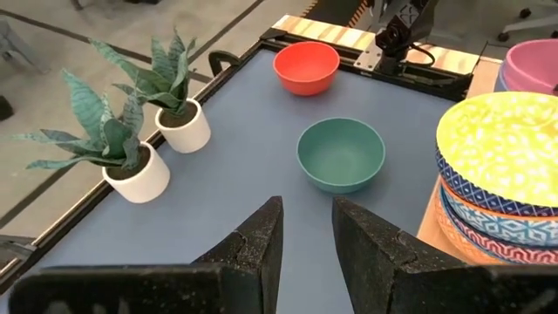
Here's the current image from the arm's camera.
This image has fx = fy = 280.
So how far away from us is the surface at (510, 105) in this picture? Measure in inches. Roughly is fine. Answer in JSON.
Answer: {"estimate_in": 10}
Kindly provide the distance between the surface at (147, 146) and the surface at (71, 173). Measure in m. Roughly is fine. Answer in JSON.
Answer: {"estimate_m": 1.72}
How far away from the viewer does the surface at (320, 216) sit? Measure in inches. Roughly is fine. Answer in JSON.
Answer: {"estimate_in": 19}
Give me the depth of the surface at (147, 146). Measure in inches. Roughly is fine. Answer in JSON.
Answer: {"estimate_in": 21}
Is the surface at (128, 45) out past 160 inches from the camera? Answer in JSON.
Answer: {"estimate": false}
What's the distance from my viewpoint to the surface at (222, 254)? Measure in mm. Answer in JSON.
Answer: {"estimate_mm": 63}
